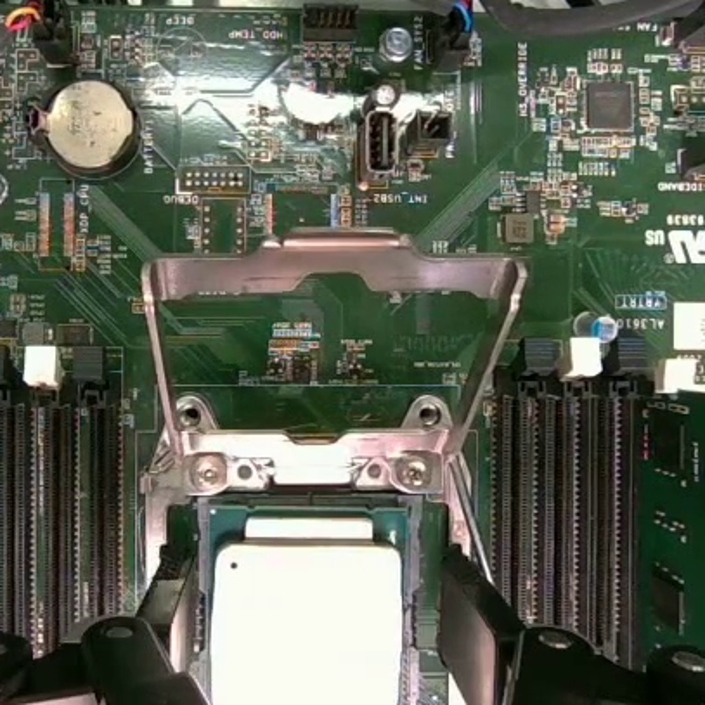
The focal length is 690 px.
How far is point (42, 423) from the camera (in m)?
0.155
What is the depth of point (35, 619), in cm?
15.7
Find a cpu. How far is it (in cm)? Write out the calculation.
Pixel: (300, 650)
Opposite edges: (212, 624), (402, 624)
Size in pixels = 402 − 212 = 190 px
Real size ≈ 4.2 cm
Depth = focal length × real size ÷ size in pixels = 690 × 4.2 ÷ 190 = 15.3 cm
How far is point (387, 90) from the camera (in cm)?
15.1
